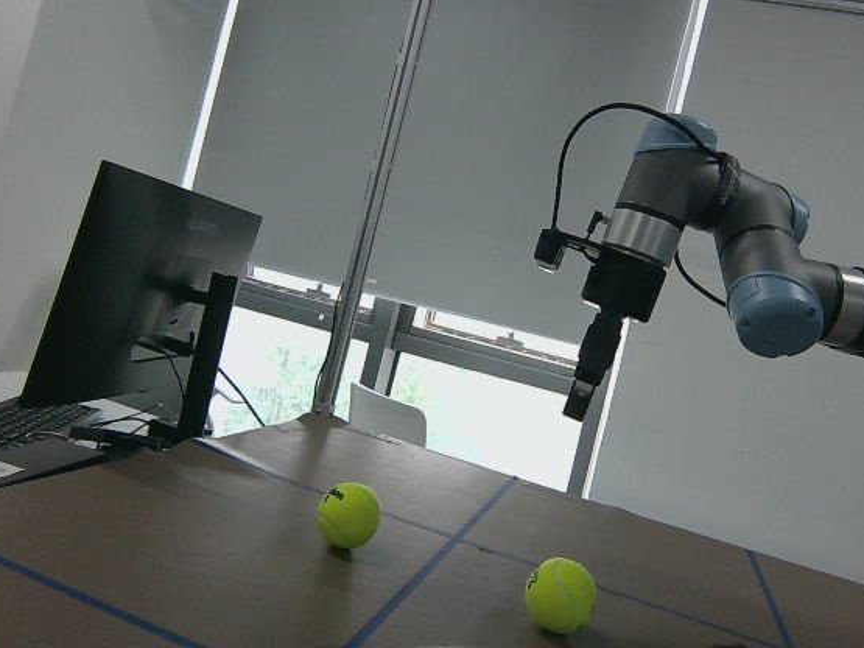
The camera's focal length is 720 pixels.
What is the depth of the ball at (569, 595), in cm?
68.9
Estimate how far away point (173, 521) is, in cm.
73.5
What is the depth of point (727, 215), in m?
0.712
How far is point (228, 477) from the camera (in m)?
0.899
